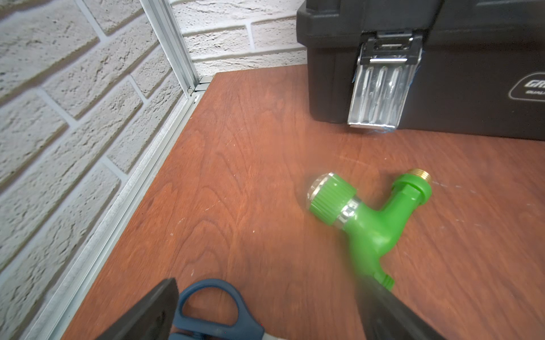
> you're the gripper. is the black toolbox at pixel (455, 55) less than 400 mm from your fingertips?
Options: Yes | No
Yes
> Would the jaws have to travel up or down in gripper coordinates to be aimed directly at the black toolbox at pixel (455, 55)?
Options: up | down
up
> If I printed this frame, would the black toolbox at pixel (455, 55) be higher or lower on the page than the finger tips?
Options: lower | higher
higher
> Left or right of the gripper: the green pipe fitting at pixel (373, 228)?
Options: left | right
right
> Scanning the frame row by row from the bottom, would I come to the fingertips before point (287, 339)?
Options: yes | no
no
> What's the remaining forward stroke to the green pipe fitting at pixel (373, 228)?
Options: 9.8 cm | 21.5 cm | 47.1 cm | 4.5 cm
4.5 cm
